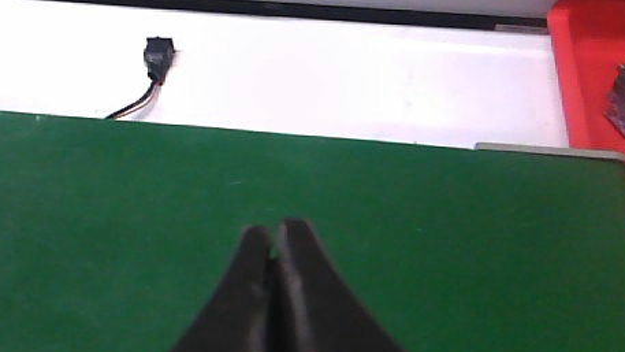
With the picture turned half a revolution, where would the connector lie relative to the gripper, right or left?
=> Right
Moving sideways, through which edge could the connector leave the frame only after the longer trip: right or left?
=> Right
